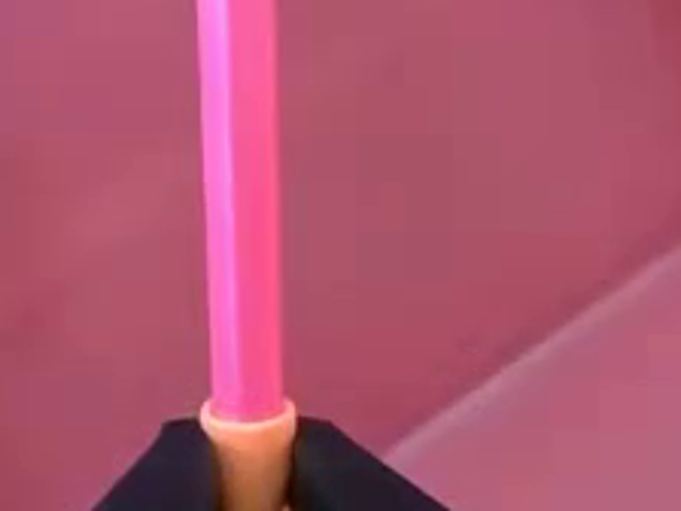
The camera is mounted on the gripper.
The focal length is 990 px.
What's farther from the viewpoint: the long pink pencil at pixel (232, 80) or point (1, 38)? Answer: Point (1, 38).
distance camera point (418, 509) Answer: 84 mm.
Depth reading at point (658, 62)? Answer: 175 mm.
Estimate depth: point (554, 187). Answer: 173 mm.
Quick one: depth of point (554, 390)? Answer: 177 mm.
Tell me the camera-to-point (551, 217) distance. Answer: 173 mm.
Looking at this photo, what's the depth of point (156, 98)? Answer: 154 mm.
